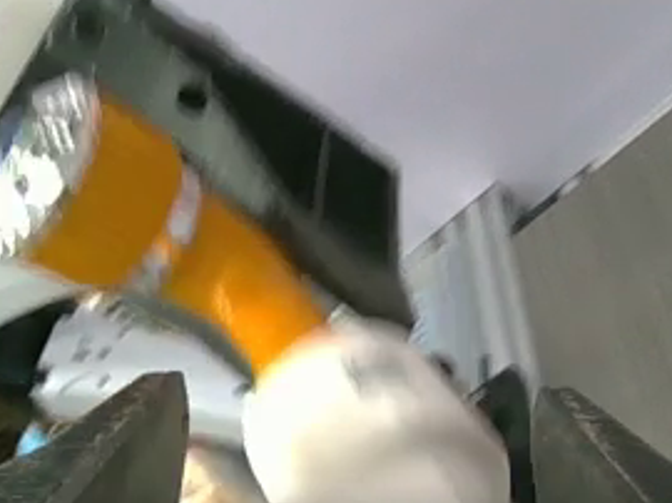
Q: depth from camera for the spot at pixel (416,183)
A: 872 millimeters
B: 4214 millimeters
C: 1917 millimeters
A: A
Q: Give me the range from the camera to the spot at pixel (282,190).
A: 127 millimeters
B: 240 millimeters
A: B
Q: So how far away from us is the spot at pixel (68,444) in this picture?
A: 111 millimeters
B: 50 millimeters
A: A
Q: Please tell me the depth of the spot at pixel (506,275) as seen from the camera.
A: 376 millimeters
B: 791 millimeters
C: 179 millimeters
D: 1663 millimeters
A: B
Q: Depth estimate for the spot at pixel (297,78), please.
A: 1721 millimeters
B: 800 millimeters
A: B
Q: Estimate how far from the lens the spot at pixel (459,188) is.
A: 3439 millimeters
B: 2180 millimeters
C: 1382 millimeters
D: 876 millimeters
A: D
Q: Please determine how far apart the spot at pixel (506,275) and the spot at pixel (297,78) are.
A: 154 millimeters
B: 233 millimeters
A: B
Q: Estimate how far from the lens the spot at pixel (382,175) is.
A: 276 millimeters
B: 134 millimeters
A: A
